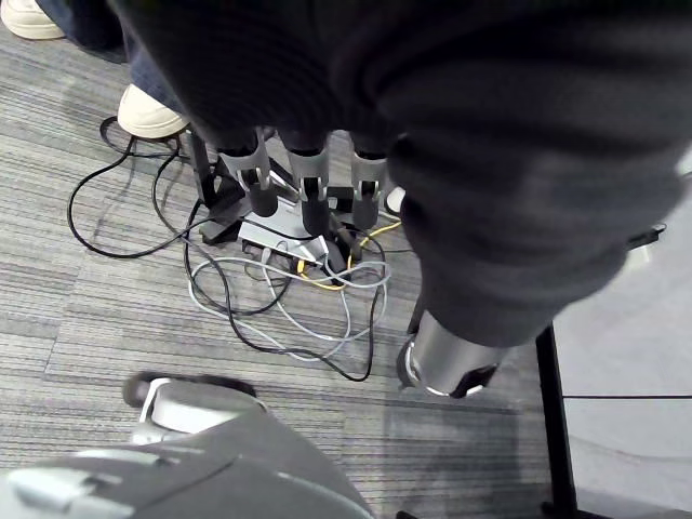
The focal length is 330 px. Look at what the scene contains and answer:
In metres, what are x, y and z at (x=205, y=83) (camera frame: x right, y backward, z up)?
(-0.033, -0.072, 0.042)

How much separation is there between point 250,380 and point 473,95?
24.77 inches

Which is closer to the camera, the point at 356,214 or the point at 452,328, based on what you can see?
the point at 452,328

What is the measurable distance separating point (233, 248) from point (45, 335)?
320 mm

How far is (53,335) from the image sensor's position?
0.507 meters

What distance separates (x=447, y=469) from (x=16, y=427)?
74.8 cm

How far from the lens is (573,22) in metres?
0.041

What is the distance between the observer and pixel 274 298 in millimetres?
668

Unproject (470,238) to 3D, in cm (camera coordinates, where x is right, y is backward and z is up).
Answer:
(2.4, -6.9, 0.7)

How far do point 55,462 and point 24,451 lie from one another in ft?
1.778

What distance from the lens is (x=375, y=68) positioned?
0.056m

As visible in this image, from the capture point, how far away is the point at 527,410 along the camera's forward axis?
0.824 m

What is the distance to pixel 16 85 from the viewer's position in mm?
578

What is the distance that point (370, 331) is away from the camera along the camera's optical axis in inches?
28.66

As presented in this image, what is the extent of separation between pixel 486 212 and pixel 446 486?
0.785 meters

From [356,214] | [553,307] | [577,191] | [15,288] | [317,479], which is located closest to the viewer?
[577,191]

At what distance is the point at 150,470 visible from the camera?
0.111 meters

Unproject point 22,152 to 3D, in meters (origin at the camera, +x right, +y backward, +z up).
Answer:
(-0.586, -0.558, 0.209)

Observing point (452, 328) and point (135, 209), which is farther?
point (135, 209)

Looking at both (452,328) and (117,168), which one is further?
(117,168)

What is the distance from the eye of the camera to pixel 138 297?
22.48 inches

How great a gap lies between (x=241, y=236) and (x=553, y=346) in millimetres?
829

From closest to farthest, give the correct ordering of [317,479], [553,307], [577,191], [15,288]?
[577,191]
[553,307]
[317,479]
[15,288]
